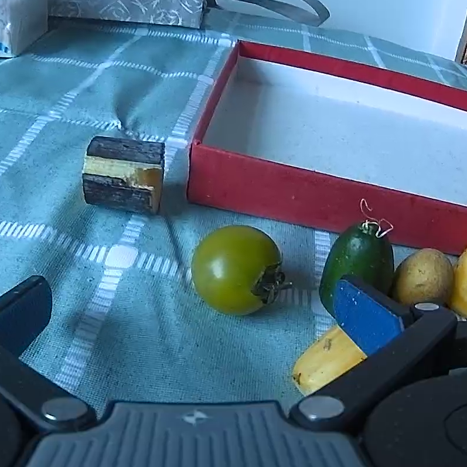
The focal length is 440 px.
The real-world width of the green tomato at (235, 264) is close to 1.3 inches.
The camera sees the green tomato at (235, 264) at a depth of 6.1 inches.
